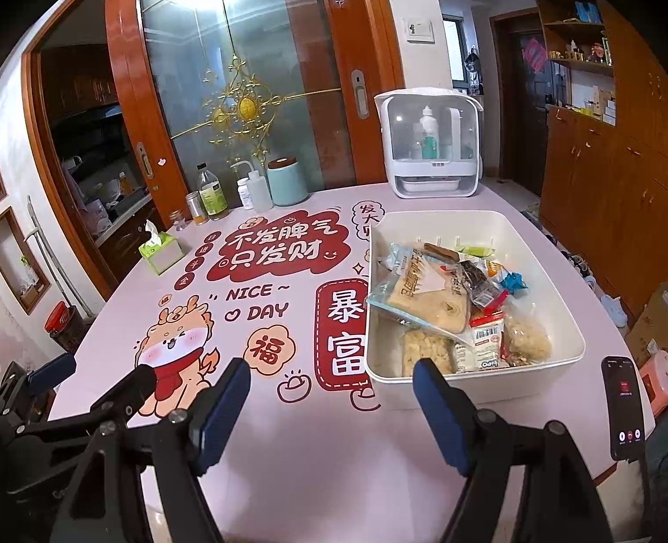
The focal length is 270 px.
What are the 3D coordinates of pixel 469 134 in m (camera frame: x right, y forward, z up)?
(0.348, 0.562, 0.360)

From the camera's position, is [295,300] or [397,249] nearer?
[397,249]

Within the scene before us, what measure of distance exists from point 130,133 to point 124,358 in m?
0.847

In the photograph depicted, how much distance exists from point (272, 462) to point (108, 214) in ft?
5.998

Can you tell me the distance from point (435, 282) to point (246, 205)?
696 mm

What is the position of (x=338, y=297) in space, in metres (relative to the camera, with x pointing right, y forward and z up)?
(0.007, 0.434, -0.042)

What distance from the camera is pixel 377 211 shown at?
0.664m

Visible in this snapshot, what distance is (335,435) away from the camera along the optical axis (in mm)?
254

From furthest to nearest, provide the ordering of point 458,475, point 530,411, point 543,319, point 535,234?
point 535,234 → point 543,319 → point 530,411 → point 458,475

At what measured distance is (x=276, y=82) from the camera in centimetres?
66.9

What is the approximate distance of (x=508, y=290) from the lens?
0.322 metres

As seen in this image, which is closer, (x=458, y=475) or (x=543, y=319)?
(x=458, y=475)

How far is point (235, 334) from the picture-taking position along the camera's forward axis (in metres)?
0.400

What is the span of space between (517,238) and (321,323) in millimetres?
338

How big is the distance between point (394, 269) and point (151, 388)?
0.966ft

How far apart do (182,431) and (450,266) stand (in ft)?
1.159

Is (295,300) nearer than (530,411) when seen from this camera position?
No

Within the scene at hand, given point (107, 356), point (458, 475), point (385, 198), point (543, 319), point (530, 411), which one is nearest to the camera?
point (458, 475)

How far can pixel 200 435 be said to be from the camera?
6.2 centimetres

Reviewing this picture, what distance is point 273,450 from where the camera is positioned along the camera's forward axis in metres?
0.246

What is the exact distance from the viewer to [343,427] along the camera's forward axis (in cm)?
26.0

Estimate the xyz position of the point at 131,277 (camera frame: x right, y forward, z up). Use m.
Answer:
(-0.620, 0.646, -0.006)

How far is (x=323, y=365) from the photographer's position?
33.4 centimetres
